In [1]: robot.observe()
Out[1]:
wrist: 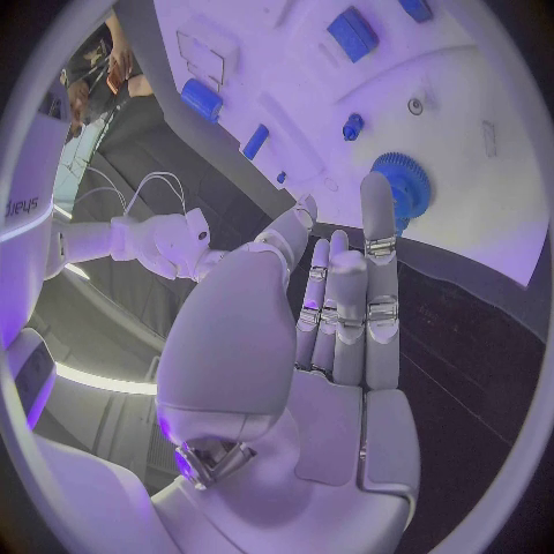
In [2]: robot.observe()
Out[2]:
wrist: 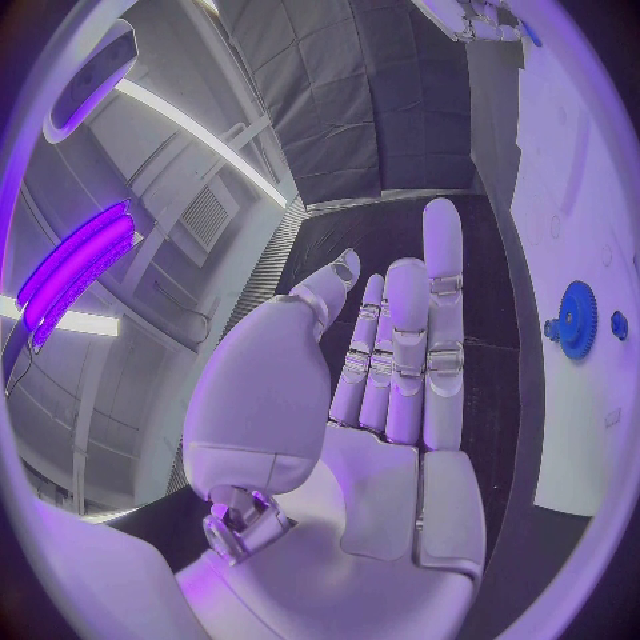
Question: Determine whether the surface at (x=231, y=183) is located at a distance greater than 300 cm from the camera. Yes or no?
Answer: no

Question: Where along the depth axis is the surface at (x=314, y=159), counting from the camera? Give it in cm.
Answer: 103.5 cm

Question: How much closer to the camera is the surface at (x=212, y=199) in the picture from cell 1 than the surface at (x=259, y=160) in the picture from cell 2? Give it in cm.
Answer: 63.7 cm

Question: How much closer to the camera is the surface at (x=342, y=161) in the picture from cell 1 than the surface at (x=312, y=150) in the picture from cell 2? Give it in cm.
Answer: 84.4 cm

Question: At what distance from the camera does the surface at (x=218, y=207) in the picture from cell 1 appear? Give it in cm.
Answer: 103.7 cm

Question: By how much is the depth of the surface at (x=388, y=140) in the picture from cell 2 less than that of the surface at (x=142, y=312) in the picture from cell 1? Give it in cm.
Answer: 25.0 cm

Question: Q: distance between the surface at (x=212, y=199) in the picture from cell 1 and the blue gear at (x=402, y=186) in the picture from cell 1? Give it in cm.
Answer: 125.0 cm

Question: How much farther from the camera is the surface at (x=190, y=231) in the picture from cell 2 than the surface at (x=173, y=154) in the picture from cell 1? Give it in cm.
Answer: 22.4 cm

